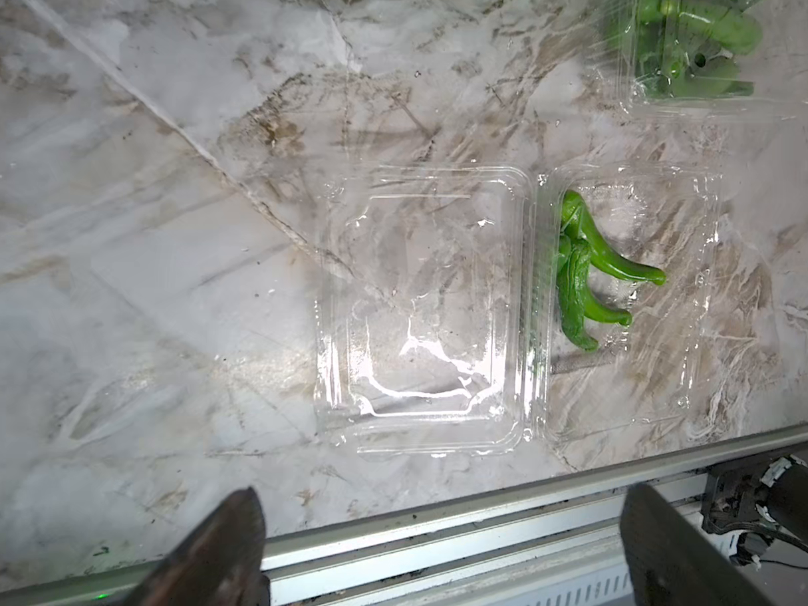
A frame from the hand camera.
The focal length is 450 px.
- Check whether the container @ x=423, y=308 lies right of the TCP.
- no
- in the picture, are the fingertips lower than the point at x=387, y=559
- no
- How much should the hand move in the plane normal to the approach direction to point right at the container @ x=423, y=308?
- left by 1.5 cm, down by 7.9 cm
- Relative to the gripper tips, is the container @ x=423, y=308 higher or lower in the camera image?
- higher
